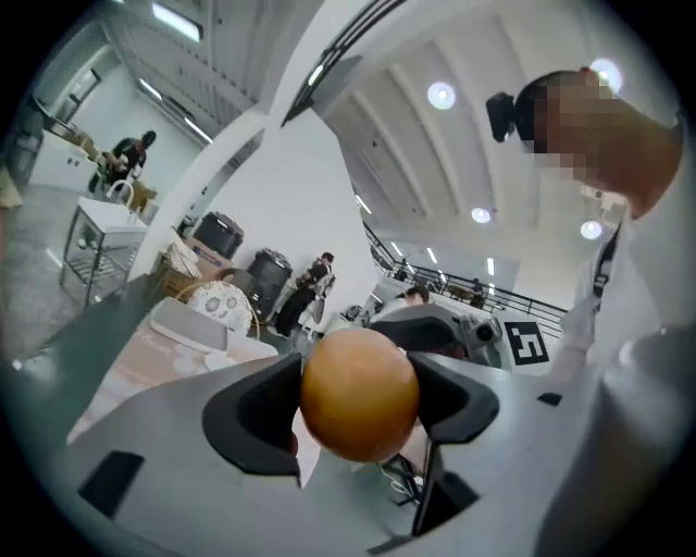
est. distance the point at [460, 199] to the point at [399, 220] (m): 2.7
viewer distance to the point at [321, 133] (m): 2.5
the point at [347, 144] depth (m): 5.0
